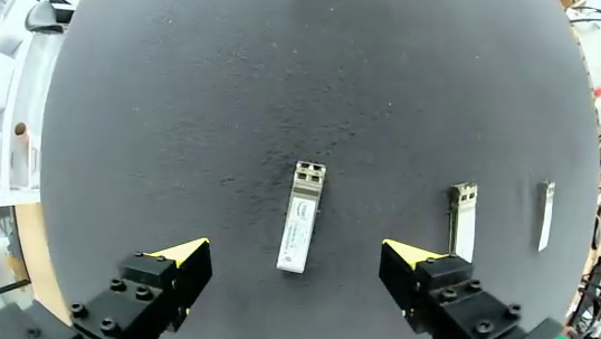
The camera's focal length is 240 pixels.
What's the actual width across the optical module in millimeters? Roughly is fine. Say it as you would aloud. Fourteen millimetres.
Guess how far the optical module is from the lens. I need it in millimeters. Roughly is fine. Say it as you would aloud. One hundred twelve millimetres.
